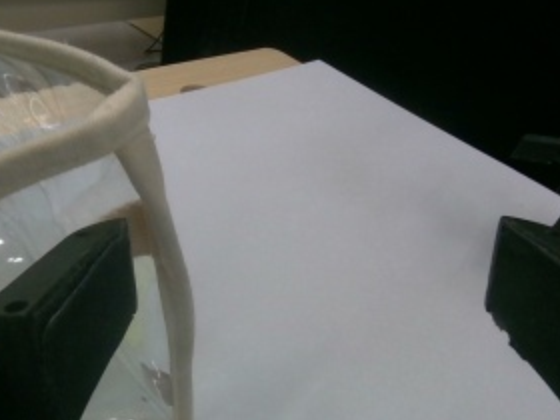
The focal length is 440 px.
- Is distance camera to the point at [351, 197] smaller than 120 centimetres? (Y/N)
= Y.
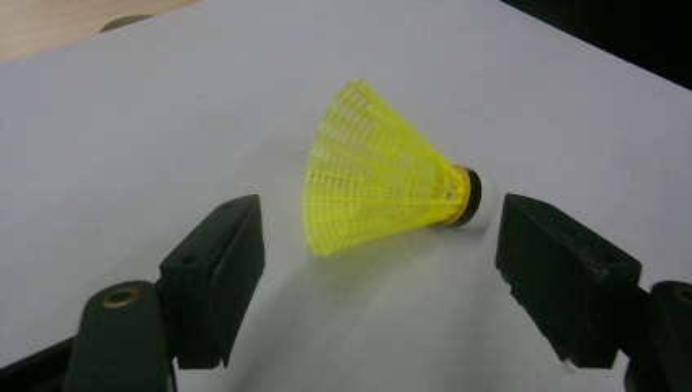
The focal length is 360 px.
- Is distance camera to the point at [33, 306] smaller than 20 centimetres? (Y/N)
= Y.
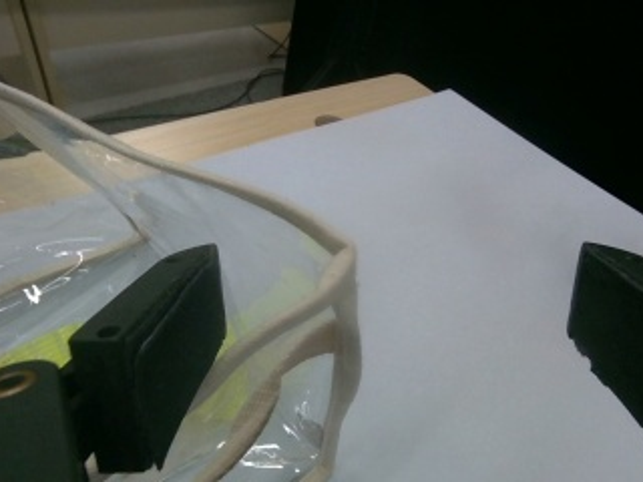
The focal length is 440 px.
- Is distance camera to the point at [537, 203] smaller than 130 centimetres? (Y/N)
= Y.
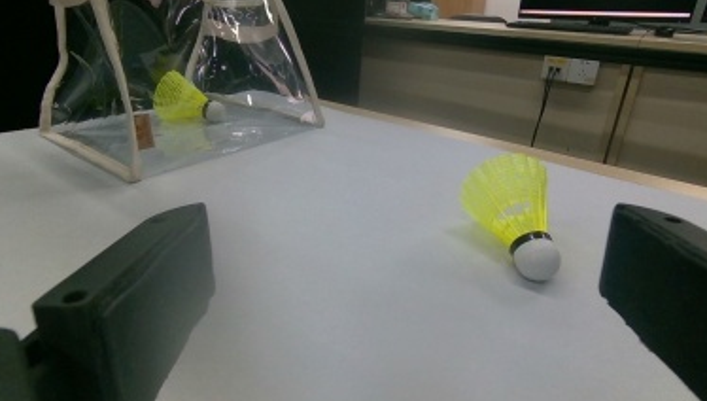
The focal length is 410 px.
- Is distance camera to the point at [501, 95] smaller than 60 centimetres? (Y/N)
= N.
